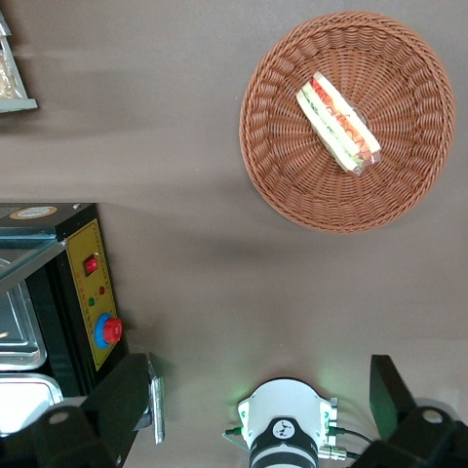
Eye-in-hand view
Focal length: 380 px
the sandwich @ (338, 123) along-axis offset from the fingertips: 34 cm
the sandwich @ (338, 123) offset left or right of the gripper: 8 cm right
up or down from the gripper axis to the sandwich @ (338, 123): up
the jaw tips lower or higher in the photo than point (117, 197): lower
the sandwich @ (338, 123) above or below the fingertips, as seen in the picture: above
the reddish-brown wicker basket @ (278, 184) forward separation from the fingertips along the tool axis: 42 cm
